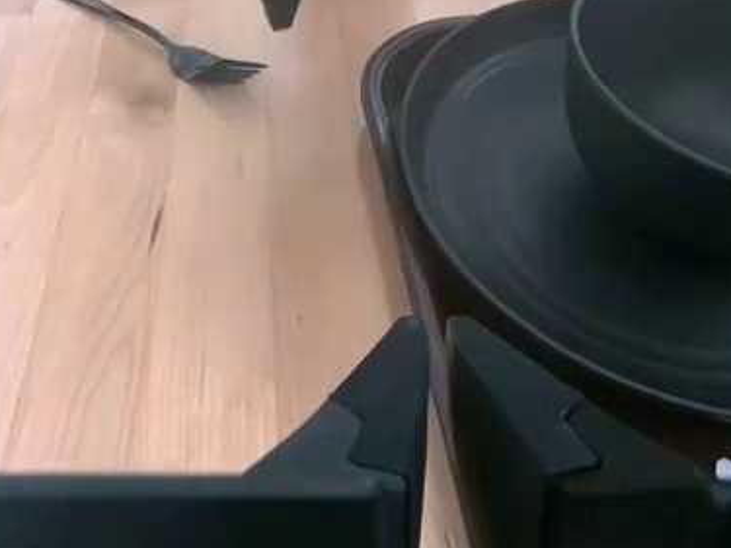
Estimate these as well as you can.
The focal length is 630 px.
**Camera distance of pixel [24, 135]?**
About 32.3 centimetres

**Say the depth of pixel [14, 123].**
About 32.8 centimetres

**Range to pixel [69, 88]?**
About 34.5 centimetres

